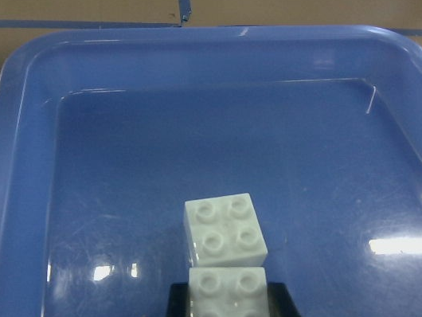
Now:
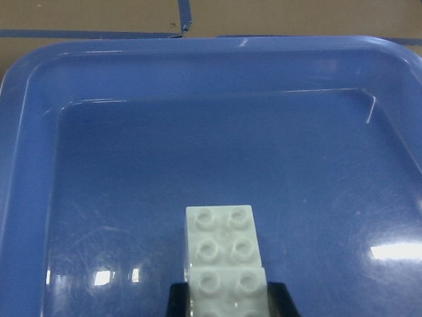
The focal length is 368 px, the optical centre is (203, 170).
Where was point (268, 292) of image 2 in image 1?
on the gripper
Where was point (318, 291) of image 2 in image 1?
[318, 279]
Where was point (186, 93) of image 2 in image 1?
[186, 83]
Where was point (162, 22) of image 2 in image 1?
[161, 13]
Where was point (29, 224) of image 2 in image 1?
[30, 212]
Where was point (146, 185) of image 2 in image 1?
[147, 174]
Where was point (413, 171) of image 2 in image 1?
[413, 160]
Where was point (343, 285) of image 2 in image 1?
[344, 272]
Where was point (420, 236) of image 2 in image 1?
[420, 224]
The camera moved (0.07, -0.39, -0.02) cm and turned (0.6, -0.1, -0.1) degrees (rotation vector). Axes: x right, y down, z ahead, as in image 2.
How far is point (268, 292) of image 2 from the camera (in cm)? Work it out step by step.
Match in image 1: it moves with the camera, so can't triangulate
Estimated depth ≈ 14.6 cm
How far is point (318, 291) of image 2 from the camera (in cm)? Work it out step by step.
Match in image 1: (318, 279)
Lens distortion: small
Corrected for the turn = (318, 279) rotated by (-0.6, 0.1, 0.1) degrees = (319, 283)
Disparity in y = 283 - 291 = -8 px, too small to triangulate
Estimated depth ≈ 17.7 cm
